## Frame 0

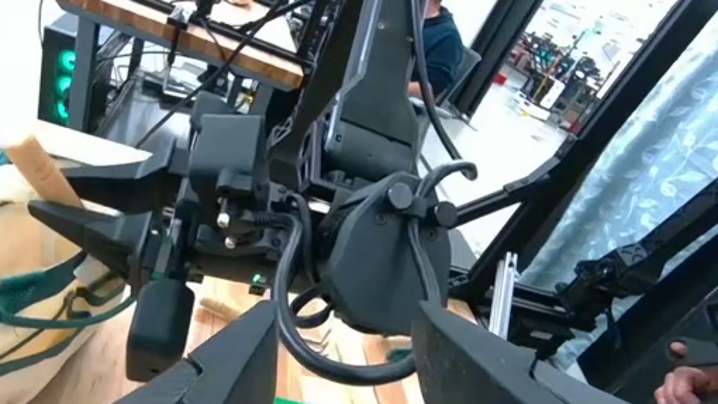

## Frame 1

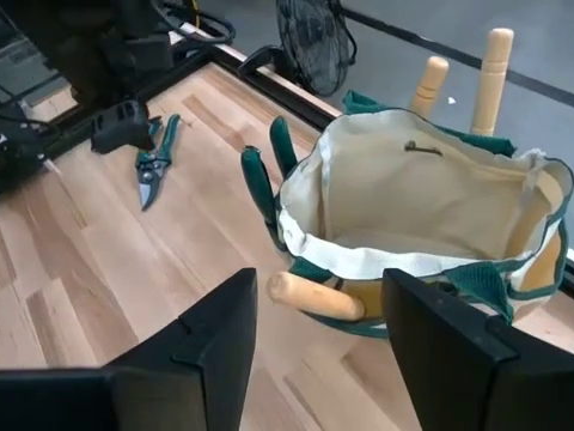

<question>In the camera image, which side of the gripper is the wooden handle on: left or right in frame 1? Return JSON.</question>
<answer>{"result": "right"}</answer>
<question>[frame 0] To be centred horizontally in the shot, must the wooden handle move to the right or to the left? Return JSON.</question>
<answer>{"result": "right"}</answer>
